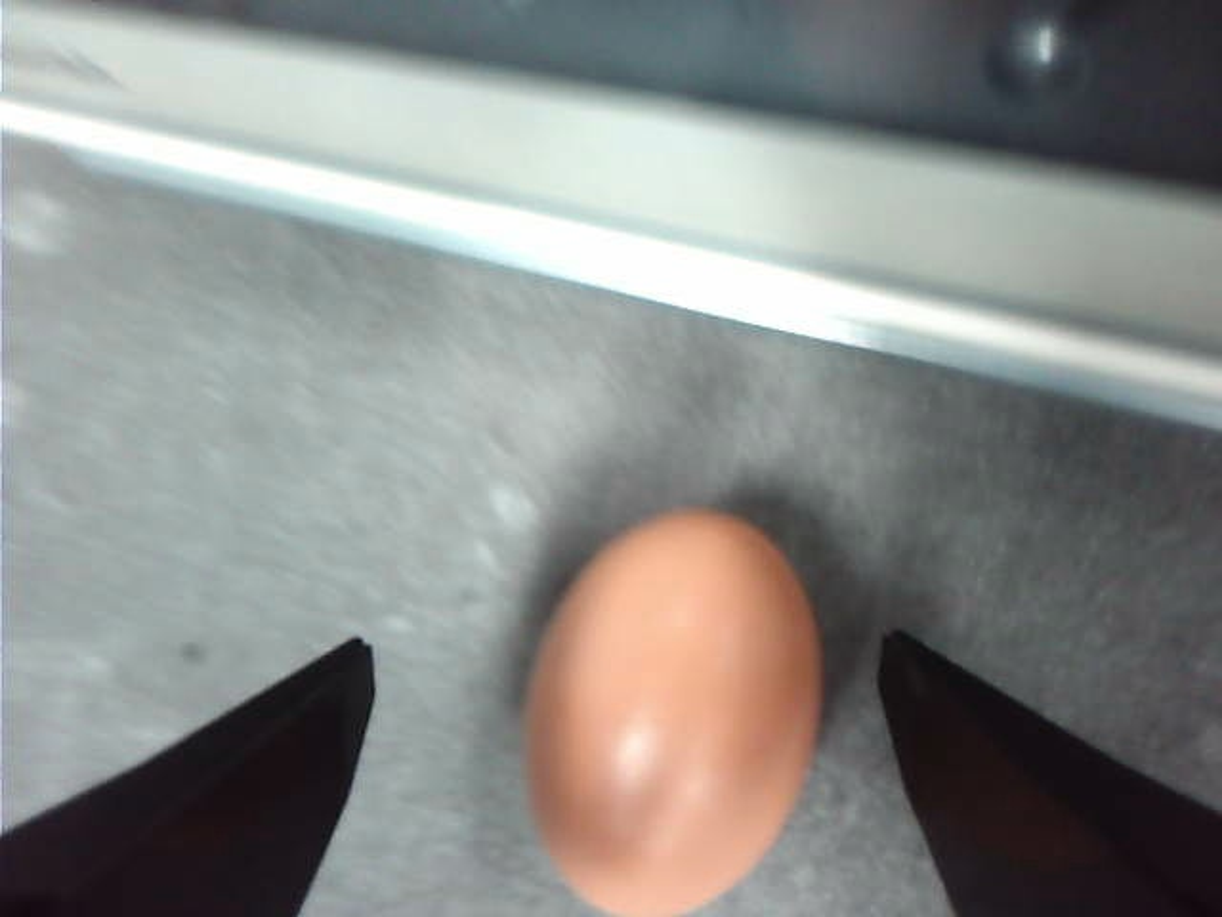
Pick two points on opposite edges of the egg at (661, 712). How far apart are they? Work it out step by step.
Physical span ≈ 4.5 cm
Endpoints: (524, 712), (820, 712)
Apparent span = 820 − 524 = 296 px
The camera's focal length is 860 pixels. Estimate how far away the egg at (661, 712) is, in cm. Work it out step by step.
Depth = focal length × physical span ÷ apparent span = 860 × 4.5 ÷ 296 = 13.1 cm
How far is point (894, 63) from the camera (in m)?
0.149
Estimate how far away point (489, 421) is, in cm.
17.1
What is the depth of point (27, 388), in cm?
19.3
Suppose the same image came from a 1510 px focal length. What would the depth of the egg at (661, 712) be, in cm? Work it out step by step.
Depth = focal length × physical span ÷ apparent span = 1510 × 4.5 ÷ 296 = 23.0 cm
